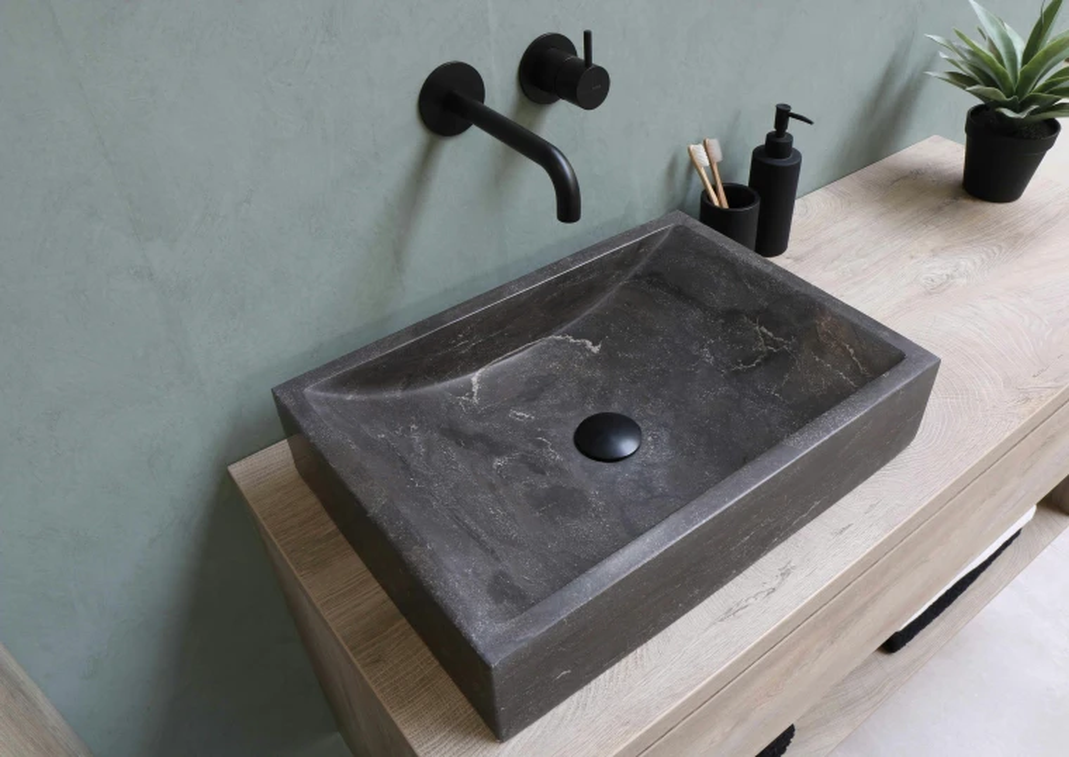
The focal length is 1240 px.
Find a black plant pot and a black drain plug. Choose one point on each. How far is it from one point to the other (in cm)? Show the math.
Black plant pot: pixel (1000, 159), depth ≈ 141.4 cm
Black drain plug: pixel (608, 436), depth ≈ 112.6 cm
Difference across the image ≈ 55.6 cm
Depth difference = 141.4 - 112.6 = 28.8 cm
Straight-line distance = √(difference across the image² + depth difference²) = √(55.6² + 28.8²) = 62.6 cm
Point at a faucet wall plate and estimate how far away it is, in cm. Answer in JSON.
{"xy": [442, 92], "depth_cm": 108.6}
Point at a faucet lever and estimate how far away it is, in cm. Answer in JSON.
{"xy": [563, 72], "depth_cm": 108.7}
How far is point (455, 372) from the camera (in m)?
1.173
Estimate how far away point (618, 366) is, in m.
1.211
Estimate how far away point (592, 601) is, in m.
0.919
